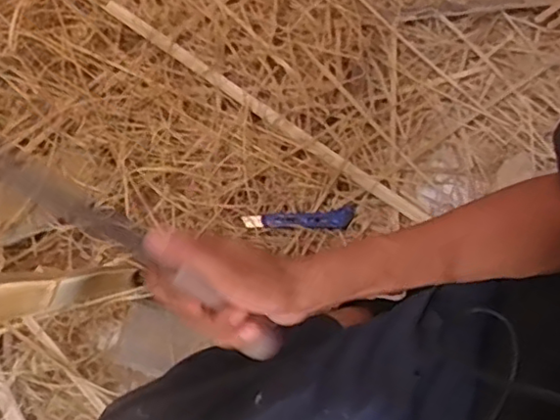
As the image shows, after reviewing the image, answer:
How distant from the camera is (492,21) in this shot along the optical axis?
1068mm

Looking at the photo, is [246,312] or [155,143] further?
[155,143]

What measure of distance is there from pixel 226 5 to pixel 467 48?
0.408 metres

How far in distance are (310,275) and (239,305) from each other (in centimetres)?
5.9

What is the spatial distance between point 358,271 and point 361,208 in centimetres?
50.6

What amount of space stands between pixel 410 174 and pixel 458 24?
28.2 cm

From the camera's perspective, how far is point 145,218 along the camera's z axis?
3.114 feet

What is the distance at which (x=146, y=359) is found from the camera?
93.0cm

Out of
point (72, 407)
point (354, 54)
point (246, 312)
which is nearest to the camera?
point (246, 312)

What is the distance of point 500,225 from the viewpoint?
485 mm

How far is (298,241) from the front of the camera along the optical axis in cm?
96.3

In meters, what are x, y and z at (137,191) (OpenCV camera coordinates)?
(-0.216, -0.028, 0.957)

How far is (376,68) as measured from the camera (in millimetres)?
1032

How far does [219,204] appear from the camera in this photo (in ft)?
3.087

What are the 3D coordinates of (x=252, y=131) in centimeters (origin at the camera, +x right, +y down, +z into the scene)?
(-4.3, -12.2, 97.7)

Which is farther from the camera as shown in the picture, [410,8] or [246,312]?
[410,8]

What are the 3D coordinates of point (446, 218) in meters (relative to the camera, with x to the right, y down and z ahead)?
(0.132, 0.007, 0.492)

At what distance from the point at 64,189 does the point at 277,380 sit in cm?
56.5

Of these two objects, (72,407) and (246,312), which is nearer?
(246,312)

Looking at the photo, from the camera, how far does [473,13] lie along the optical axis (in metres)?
1.064

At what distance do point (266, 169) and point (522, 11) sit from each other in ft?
1.723

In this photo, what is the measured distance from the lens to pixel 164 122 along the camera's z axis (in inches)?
38.75

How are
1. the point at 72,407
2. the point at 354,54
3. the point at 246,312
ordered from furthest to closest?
1. the point at 354,54
2. the point at 72,407
3. the point at 246,312
